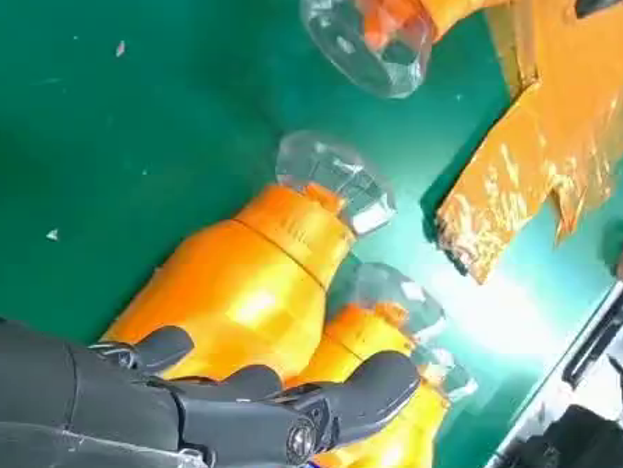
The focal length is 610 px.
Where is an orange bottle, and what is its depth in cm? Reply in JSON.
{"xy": [236, 288], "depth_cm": 25.4}
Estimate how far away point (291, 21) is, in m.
0.289
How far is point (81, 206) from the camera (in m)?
0.255
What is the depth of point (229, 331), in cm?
25.1
